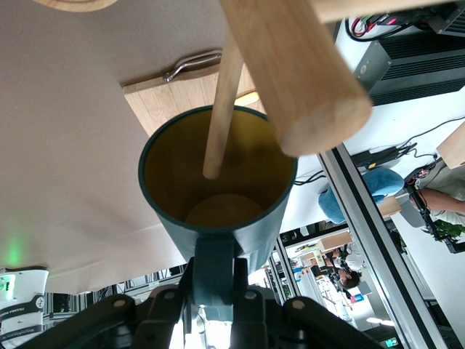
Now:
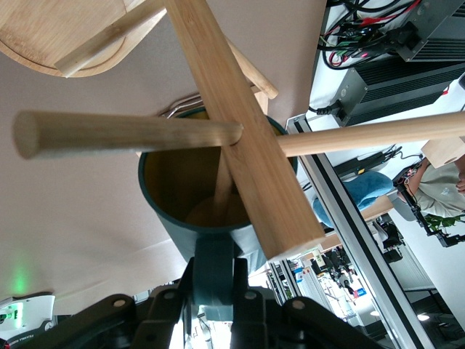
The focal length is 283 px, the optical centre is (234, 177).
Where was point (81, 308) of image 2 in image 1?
[76, 291]
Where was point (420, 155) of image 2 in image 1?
[434, 155]
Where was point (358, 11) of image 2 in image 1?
out of view
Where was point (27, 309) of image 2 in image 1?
[19, 282]
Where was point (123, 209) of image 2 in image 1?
[121, 182]
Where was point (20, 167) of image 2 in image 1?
[11, 119]
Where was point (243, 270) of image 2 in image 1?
on the gripper
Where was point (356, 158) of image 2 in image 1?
[368, 150]
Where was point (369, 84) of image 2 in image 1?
[393, 58]
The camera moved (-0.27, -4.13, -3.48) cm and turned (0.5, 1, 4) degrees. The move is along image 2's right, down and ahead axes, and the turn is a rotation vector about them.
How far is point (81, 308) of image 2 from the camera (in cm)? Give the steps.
Match in image 1: (76, 291)
Lens distortion: small
Corrected for the turn = (76, 291) rotated by (-0.5, -1, -4) degrees = (77, 306)
Disparity in x = 77 - 81 = -4 px, too small to triangulate
Depth ≈ 145.1 cm
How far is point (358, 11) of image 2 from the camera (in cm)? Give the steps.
Match in image 1: out of view, so can't triangulate
Depth ≈ 39.7 cm
